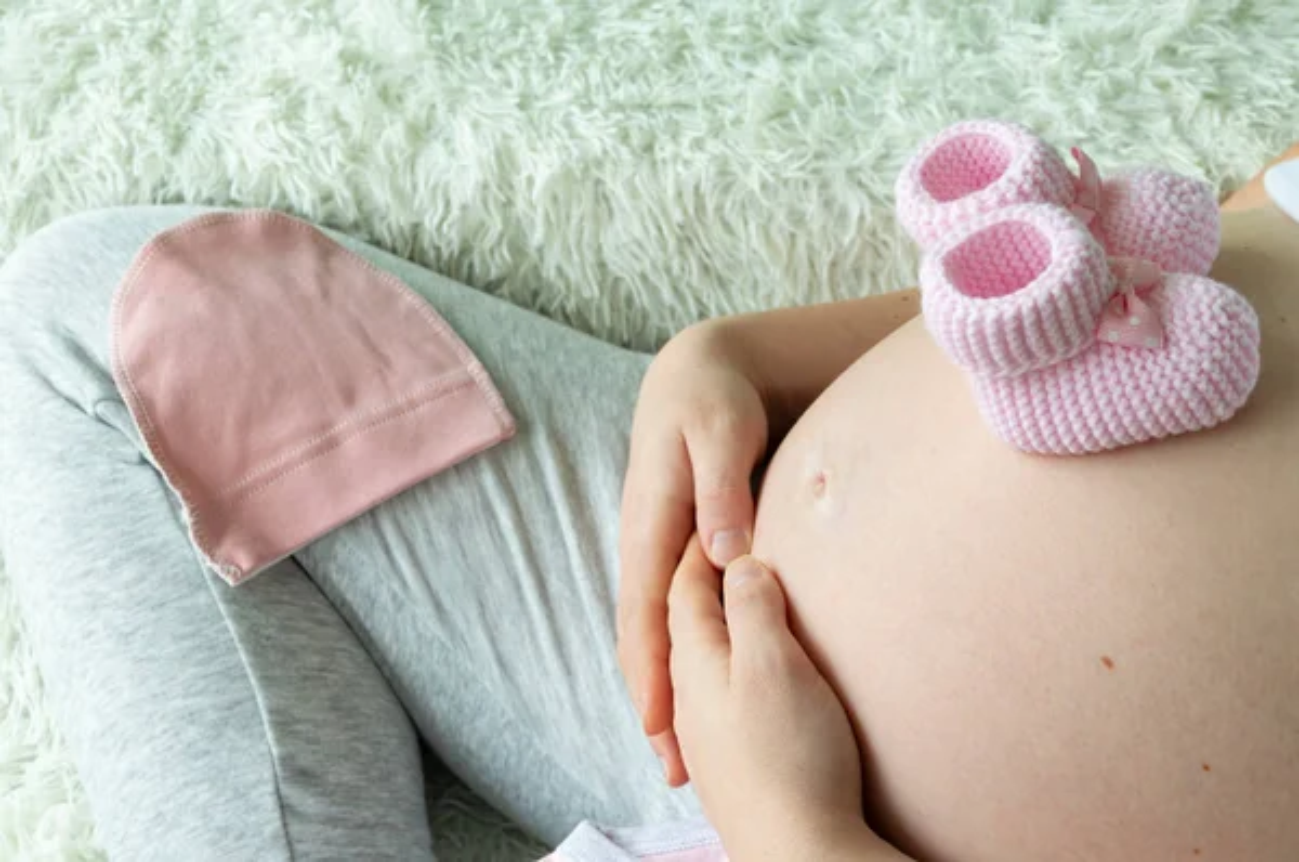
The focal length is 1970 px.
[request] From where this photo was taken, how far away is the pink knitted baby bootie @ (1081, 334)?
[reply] roughly 55.3 cm
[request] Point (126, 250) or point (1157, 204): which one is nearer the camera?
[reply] point (1157, 204)
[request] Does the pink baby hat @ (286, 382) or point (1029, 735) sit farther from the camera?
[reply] the pink baby hat @ (286, 382)
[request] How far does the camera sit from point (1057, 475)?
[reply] roughly 58.5 cm
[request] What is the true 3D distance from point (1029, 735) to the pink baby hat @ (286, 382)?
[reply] roughly 33.6 cm
